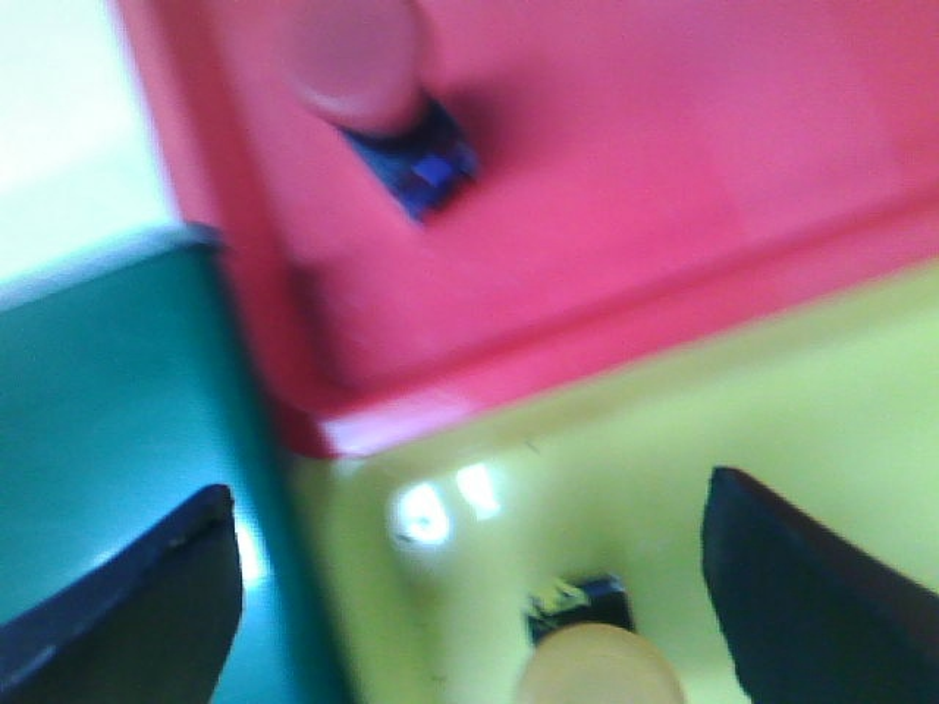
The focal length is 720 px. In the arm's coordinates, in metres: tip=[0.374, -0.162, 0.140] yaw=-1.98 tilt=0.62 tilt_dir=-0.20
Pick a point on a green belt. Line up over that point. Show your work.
Green belt: pixel (561, 599)
Where the gripper would land: (530, 522)
Gap right in the image ~ 0.007 m
Gap up in the image ~ -0.022 m
Image right, in the arm's axes = (cos(yaw), sin(yaw)) = (cos(-1.98), sin(-1.98)) = (-0.398, -0.917)
Image up, in the arm's axes = (-sin(yaw), cos(yaw)) = (0.917, -0.398)
Move = gap right * image right + gap up * image up = 0.007 * (-0.398, -0.917) + (-0.022) * (0.917, -0.398) = (-0.023, 0.002) m
New position = tip + move = (0.374, -0.162) + (-0.023, 0.002) = (0.351, -0.160) m
Length of the move = sqrt((-0.023)**2 + 0.002**2) = 0.023 m
Lined up before moving (within 0.02 m)? 0.023 >= 0.02, so no
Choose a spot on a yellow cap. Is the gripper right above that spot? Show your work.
Yellow cap: pixel (603, 666)
Where the gripper would land: (530, 522)
Gap right in the image ~ 0.018 m
Gap up in the image ~ -0.029 m
Image right, in the arm's axes = (cos(yaw), sin(yaw)) = (cos(-1.98), sin(-1.98)) = (-0.398, -0.917)
Image up, in the arm's axes = (-sin(yaw), cos(yaw)) = (0.917, -0.398)
Move = gap right * image right + gap up * image up = 0.018 * (-0.398, -0.917) + (-0.029) * (0.917, -0.398) = (-0.034, -0.005) m
New position = tip + move = (0.374, -0.162) + (-0.034, -0.005) = (0.340, -0.167) m
Length of the move = sqrt((-0.034)**2 + (-0.005)**2) = 0.034 m
Lined up (within 0.02 m)? 0.034 >= 0.02, so no
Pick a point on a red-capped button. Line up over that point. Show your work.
Red-capped button: pixel (358, 66)
Where the gripper would land: (530, 522)
Gap right in the image ~ -0.029 m
Gap up in the image ~ 0.108 m
Image right, in the arm's axes = (cos(yaw), sin(yaw)) = (cos(-1.98), sin(-1.98)) = (-0.398, -0.917)
Image up, in the arm's axes = (-sin(yaw), cos(yaw)) = (0.917, -0.398)
Move = gap right * image right + gap up * image up = -0.029 * (-0.398, -0.917) + 0.108 * (0.917, -0.398) = (0.111, -0.016) m
New position = tip + move = (0.374, -0.162) + (0.111, -0.016) = (0.485, -0.178) m
Length of the move = sqrt(0.111**2 + (-0.016)**2) = 0.112 m
Lined up before moving (within 0.02 m)? 0.112 >= 0.02, so no
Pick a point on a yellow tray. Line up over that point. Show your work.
Yellow tray: pixel (820, 424)
Where the gripper would land: (530, 522)
Gap right in the image ~ 0.090 m
Gap up in the image ~ 0.027 m
Image right, in the arm's axes = (cos(yaw), sin(yaw)) = (cos(-1.98), sin(-1.98)) = (-0.398, -0.917)
Image up, in the arm's axes = (-sin(yaw), cos(yaw)) = (0.917, -0.398)
Move = gap right * image right + gap up * image up = 0.090 * (-0.398, -0.917) + 0.027 * (0.917, -0.398) = (-0.011, -0.093) m
New position = tip + move = (0.374, -0.162) + (-0.011, -0.093) = (0.363, -0.255) m
Length of the move = sqrt((-0.011)**2 + (-0.093)**2) = 0.094 m
Lined up before moving (within 0.02 m)? 0.094 >= 0.02, so no
